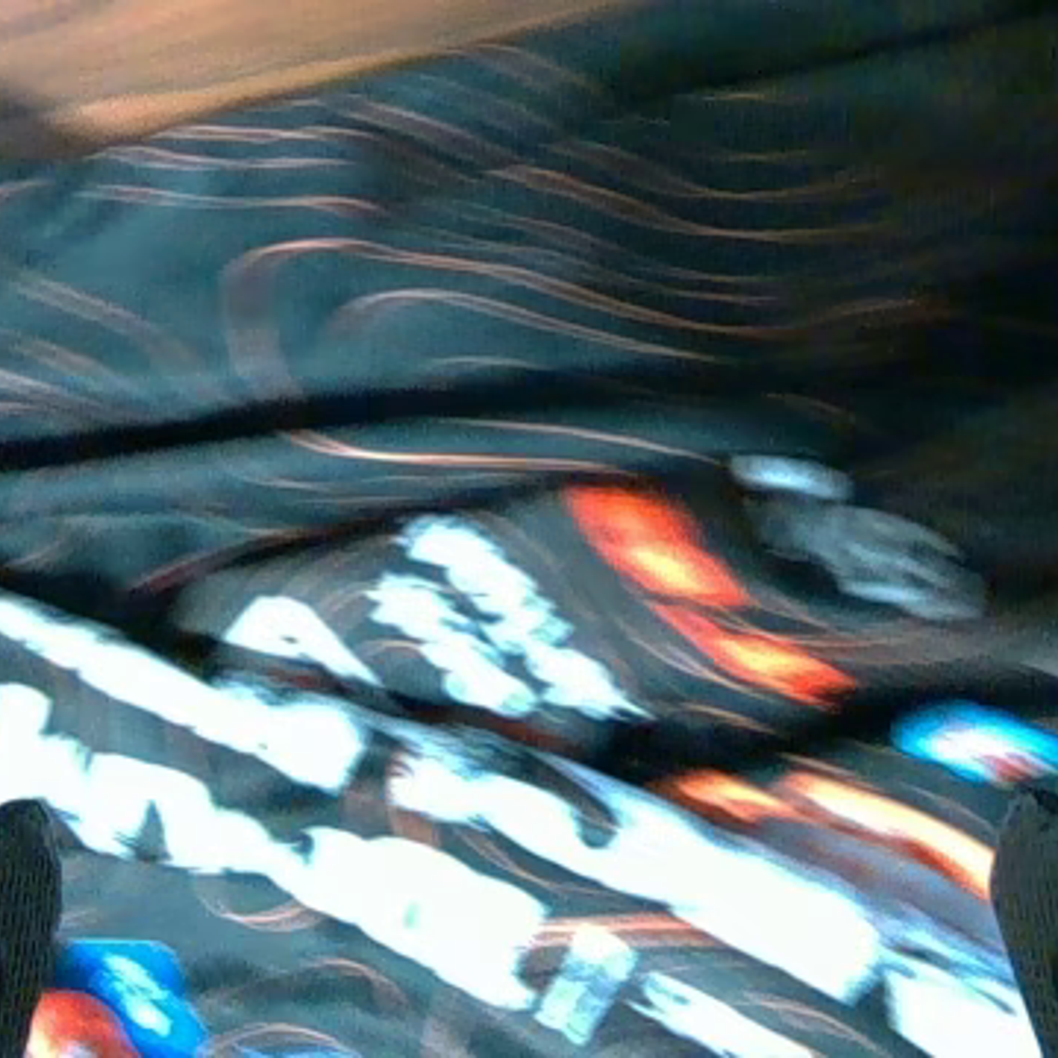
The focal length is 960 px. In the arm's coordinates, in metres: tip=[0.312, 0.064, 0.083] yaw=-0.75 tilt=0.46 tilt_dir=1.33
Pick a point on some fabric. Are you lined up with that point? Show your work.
Fabric: pixel (692, 430)
Going straight down, the gripper lands at: (633, 691)
Gap right in the image ~ 0.011 m
Gap up in the image ~ 0.051 m
Image right, in the arm's axes = (cos(yaw), sin(yaw)) = (cos(-0.75), sin(-0.75)) = (0.732, -0.682)
Image up, in the arm's axes = (-sin(yaw), cos(yaw)) = (0.682, 0.732)
Move = gap right * image right + gap up * image up = 0.011 * (0.732, -0.682) + 0.051 * (0.682, 0.732) = (0.043, 0.030) m
New position = tip + move = (0.312, 0.064) + (0.043, 0.030) = (0.355, 0.094) m
Length of the move = sqrt(0.043**2 + 0.030**2) = 0.052 m
Lined up (within 0.02 m)? 0.052 >= 0.02, so no
